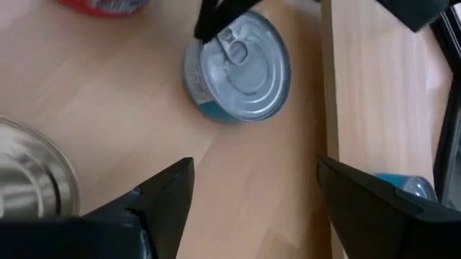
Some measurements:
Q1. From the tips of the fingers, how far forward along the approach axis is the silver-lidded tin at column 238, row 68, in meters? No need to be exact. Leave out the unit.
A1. 0.08

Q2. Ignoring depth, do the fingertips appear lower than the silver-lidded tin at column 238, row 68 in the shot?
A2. yes

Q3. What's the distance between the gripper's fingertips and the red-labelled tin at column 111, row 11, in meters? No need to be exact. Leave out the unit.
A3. 0.13

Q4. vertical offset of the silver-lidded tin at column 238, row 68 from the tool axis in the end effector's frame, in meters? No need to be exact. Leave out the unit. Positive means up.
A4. 0.04

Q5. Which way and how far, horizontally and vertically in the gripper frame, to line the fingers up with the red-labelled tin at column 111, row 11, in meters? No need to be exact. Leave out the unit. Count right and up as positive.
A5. (-0.08, 0.07)

